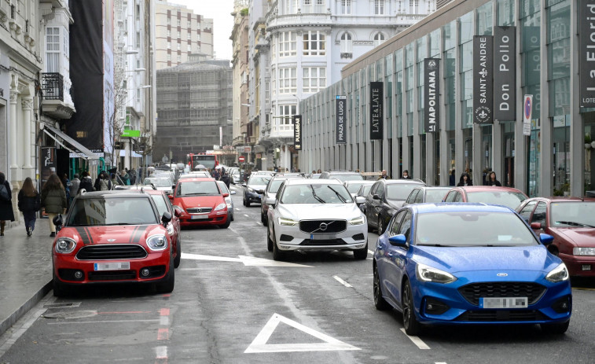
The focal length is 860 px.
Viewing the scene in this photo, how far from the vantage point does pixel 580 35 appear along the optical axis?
24750mm

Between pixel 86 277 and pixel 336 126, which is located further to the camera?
pixel 336 126

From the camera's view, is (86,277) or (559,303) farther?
(86,277)

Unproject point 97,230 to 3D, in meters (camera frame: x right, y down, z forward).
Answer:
(-3.01, 0.73, 12.96)

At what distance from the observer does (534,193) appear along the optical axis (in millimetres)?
30203

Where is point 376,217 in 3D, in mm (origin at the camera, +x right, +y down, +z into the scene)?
(2259, 1017, 24797)

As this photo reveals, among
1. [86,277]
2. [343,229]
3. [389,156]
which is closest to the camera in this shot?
[86,277]

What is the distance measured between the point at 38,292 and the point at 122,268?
1.24 m

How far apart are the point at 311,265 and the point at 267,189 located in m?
13.4

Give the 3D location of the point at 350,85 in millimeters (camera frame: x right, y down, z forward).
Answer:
(3907, -7067, 63062)

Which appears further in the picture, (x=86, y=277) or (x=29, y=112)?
(x=29, y=112)

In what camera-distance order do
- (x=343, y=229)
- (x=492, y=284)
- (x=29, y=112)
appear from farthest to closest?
(x=29, y=112), (x=343, y=229), (x=492, y=284)

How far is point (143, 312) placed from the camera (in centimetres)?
1114

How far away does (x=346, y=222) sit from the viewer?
17.0 m

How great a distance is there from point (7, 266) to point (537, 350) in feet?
34.6

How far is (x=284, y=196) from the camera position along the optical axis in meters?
18.8

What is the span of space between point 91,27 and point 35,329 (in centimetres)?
3701

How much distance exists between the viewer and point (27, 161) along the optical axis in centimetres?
3002

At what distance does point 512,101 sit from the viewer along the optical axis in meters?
31.6

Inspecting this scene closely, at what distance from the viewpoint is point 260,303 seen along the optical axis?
11805 millimetres

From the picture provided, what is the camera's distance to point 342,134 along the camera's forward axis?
64500 mm

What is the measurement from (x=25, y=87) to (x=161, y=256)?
19.0 meters

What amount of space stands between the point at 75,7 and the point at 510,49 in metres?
23.9
